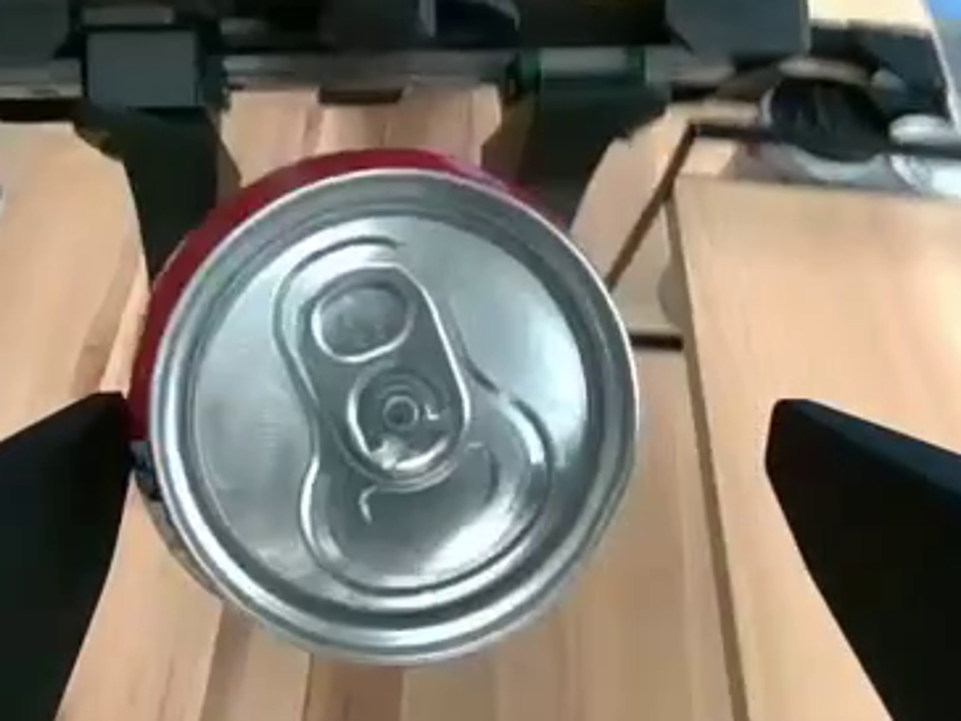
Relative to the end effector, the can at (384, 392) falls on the left.
